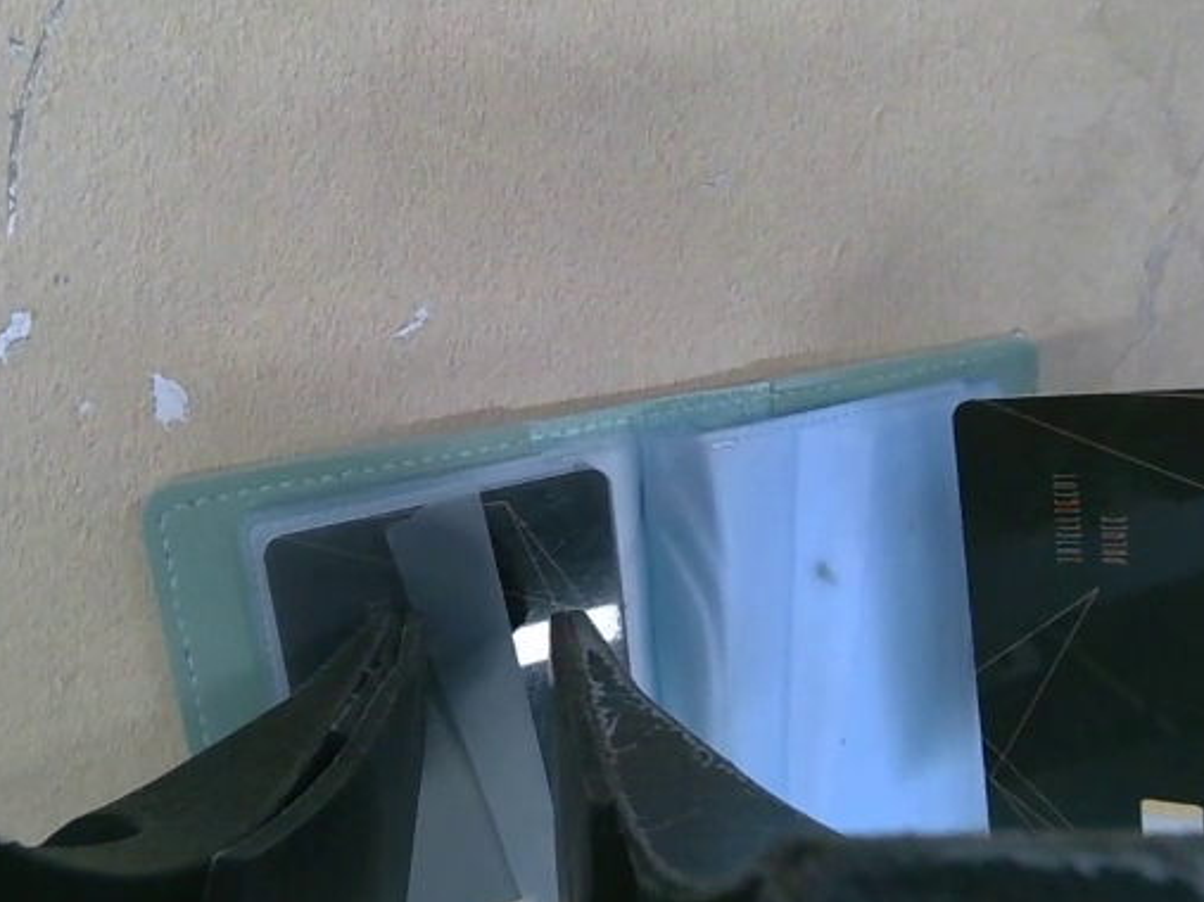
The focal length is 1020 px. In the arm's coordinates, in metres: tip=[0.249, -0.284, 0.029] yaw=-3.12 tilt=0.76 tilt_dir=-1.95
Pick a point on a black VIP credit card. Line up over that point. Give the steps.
Black VIP credit card: at (1176, 513)
Spot straight below the gripper: (465, 617)
Offset right in the picture ≈ 0.092 m
Offset up in the picture ≈ 0.018 m
Picture right, in the arm's axes = (cos(yaw), sin(yaw)) = (cos(-3.12), sin(-3.12)) = (-1.000, -0.022)
Picture up, in the arm's axes = (-sin(yaw), cos(yaw)) = (0.022, -1.000)
Move = offset right × picture right + offset up × picture up = 0.092 × (-1.000, -0.022) + 0.018 × (0.022, -1.000) = (-0.092, -0.020) m
Goal = tip + move = (0.249, -0.284) + (-0.092, -0.020) = (0.157, -0.304) m
Distance to move = √((-0.092)² + (-0.020)²) = 0.094 m
Lined up before the move (within 0.02 m)? 0.094 ≥ 0.02, so no
